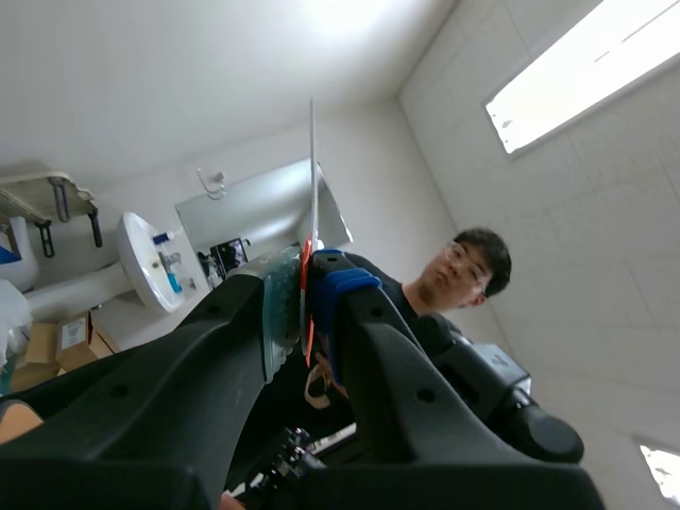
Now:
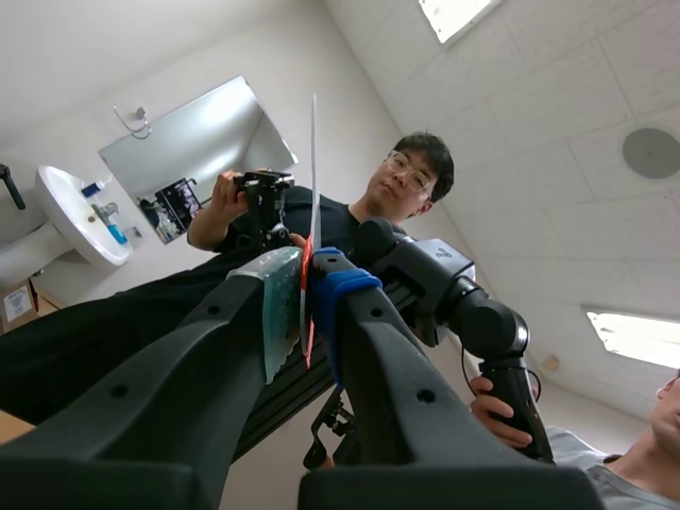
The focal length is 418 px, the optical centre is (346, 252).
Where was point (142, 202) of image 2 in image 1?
[199, 254]
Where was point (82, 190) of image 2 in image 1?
[153, 238]
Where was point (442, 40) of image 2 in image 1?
[509, 151]
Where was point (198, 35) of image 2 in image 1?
[284, 118]
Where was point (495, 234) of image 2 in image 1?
[542, 342]
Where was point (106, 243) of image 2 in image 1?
[163, 289]
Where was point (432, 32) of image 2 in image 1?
[500, 142]
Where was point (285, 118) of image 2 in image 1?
[348, 199]
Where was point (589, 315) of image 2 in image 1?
[642, 449]
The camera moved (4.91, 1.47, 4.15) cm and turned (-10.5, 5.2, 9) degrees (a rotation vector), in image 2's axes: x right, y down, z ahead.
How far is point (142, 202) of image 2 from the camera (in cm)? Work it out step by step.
Match in image 1: (199, 254)
Lens distortion: small
With the camera's turn undone = (199, 254) rotated by (10.5, -5.2, -9) degrees = (149, 203)
Parallax in x = 149 - 142 = 7 px, too small to triangulate
Depth by eye ≈ 221.0 cm
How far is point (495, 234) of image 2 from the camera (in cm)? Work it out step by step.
Match in image 1: (542, 342)
Lens distortion: small
With the camera's turn undone = (542, 342) rotated by (10.5, -5.2, -9) degrees = (500, 235)
Parallax in x = 500 - 495 = 5 px, too small to triangulate
Depth by eye ≈ 231.7 cm
